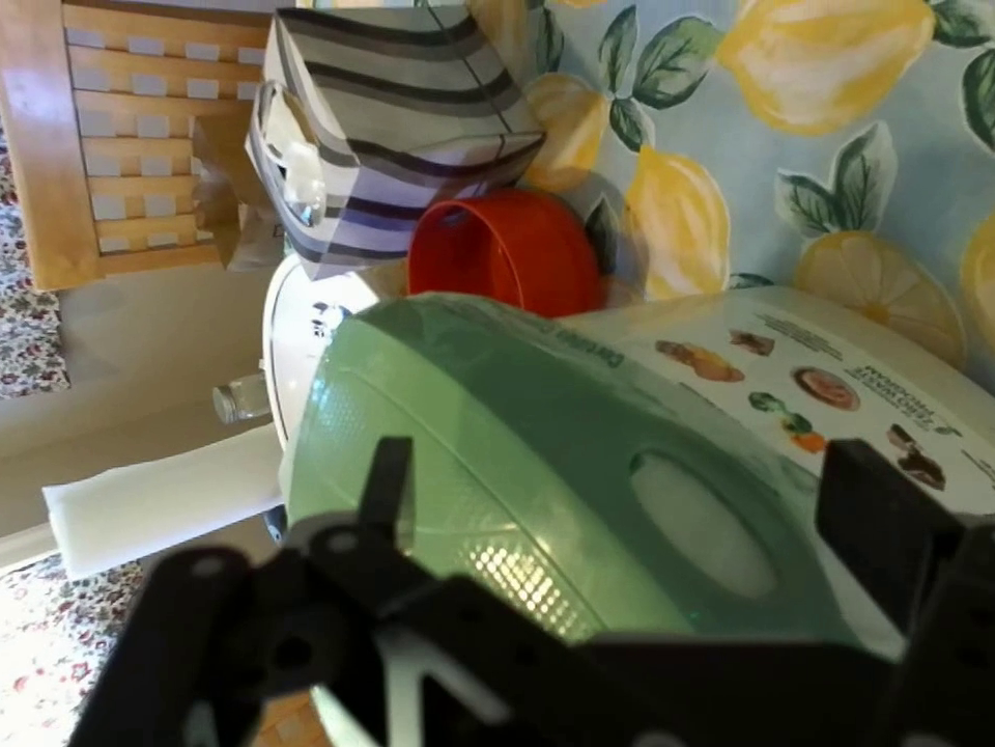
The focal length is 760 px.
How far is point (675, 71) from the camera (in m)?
0.374
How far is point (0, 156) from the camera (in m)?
1.477
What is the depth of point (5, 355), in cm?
178.6
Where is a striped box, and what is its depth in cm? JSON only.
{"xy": [413, 114], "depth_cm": 40.5}
